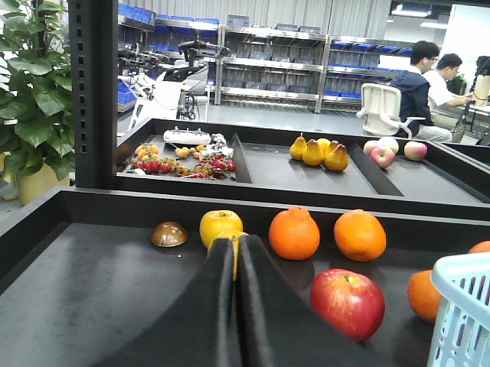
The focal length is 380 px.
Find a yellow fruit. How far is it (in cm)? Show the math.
Pixel: (217, 221)
Endpoints: (200, 233), (237, 215)
Span in the image = √((237 − 200)² + (233 − 215)²) = 41 px
Real span ≈ 8.3 cm
Distance = focal length × real span ÷ span in the image = 380 × 8.3 ÷ 41 = 76.9 cm
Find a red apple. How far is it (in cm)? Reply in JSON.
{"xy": [346, 297], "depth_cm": 54.1}
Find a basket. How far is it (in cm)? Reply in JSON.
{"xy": [460, 277], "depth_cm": 46.9}
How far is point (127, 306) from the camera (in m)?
0.586
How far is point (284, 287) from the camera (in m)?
0.086
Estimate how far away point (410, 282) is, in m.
0.629
